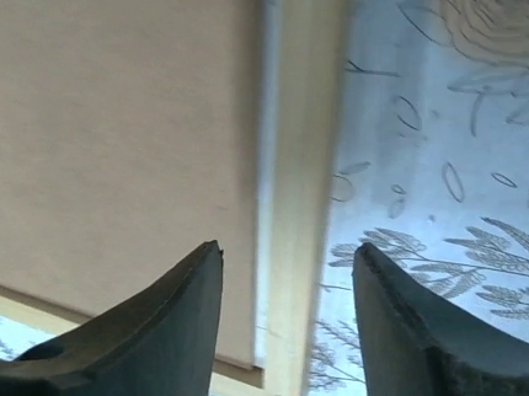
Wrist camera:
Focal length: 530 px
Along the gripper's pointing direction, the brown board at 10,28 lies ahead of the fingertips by 3 inches.
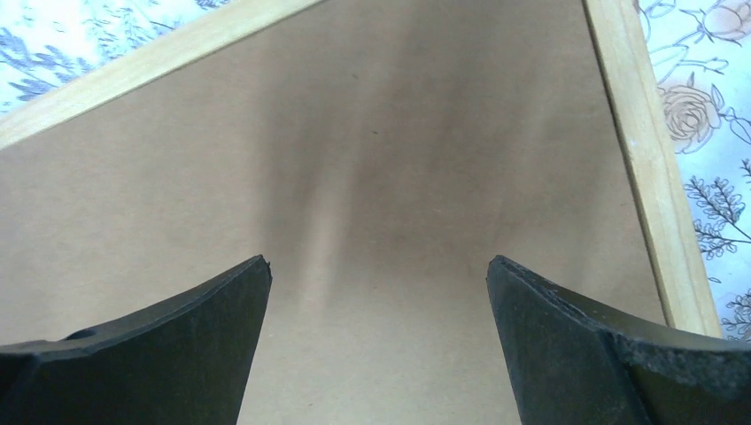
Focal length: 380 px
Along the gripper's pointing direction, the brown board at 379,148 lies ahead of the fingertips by 2 inches.
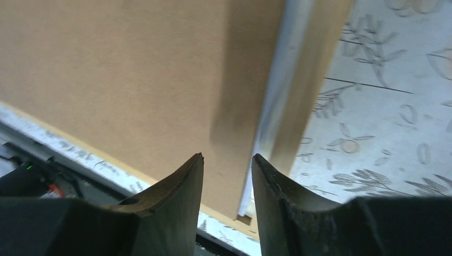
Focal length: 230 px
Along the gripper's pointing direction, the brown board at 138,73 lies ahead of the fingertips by 2 inches.
